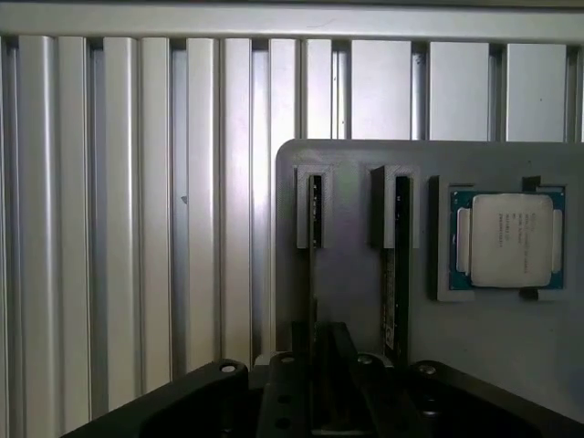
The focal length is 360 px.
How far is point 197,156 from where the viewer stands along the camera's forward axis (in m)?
0.179

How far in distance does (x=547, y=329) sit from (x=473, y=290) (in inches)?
1.96

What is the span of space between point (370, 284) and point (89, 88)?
0.169 m

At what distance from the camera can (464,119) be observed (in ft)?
0.590

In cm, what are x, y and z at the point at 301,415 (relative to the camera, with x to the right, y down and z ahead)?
(0.2, 4.2, 7.8)

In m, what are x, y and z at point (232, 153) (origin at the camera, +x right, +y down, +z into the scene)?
(-0.030, -0.035, 0.180)

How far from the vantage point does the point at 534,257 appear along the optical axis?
0.161 m

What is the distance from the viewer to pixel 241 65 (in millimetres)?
178

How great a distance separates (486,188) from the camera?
0.561 ft

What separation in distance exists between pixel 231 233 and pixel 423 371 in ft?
0.367

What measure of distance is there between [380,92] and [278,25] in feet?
0.200

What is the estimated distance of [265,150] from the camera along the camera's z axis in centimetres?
18.0

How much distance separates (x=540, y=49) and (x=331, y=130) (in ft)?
0.376

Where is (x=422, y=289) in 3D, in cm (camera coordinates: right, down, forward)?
(6.3, 3.2, 17.3)

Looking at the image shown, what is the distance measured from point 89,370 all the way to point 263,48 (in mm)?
184

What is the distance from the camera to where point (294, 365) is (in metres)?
0.105

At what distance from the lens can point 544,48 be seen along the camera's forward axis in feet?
0.593

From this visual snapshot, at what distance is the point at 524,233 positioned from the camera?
6.30 inches
